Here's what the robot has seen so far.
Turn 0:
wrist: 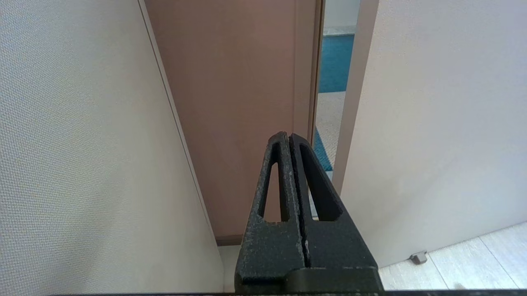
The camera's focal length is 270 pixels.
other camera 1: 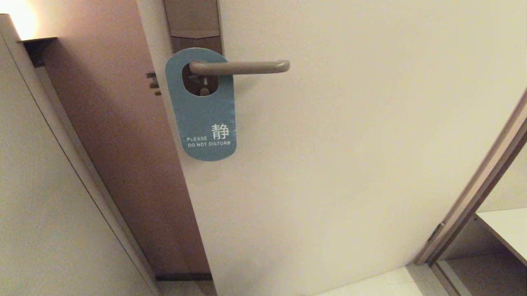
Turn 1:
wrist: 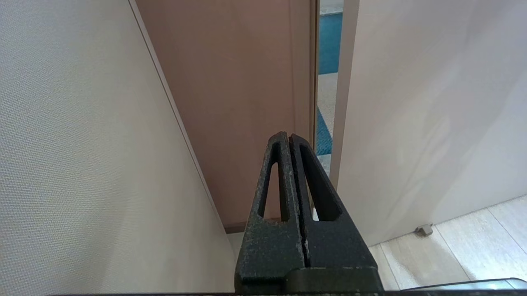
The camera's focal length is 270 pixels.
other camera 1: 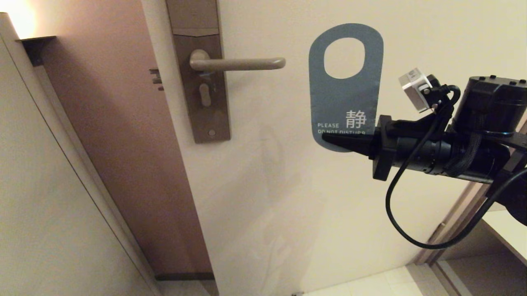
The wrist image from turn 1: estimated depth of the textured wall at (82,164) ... 26.0 centimeters
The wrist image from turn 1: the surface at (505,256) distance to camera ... 79.8 centimeters
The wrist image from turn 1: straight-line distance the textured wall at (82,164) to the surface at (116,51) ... 19.1 centimeters
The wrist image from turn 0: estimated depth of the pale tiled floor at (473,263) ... 84.3 centimeters
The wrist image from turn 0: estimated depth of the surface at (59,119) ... 23.9 centimeters
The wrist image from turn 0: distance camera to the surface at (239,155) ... 81.3 centimeters
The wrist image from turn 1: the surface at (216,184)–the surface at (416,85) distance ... 59.7 centimeters
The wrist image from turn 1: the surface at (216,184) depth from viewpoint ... 84.6 centimeters
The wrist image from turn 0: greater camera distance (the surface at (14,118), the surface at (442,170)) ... The surface at (442,170)
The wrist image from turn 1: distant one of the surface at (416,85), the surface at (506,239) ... The surface at (506,239)
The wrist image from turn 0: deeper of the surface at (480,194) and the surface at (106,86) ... The surface at (480,194)
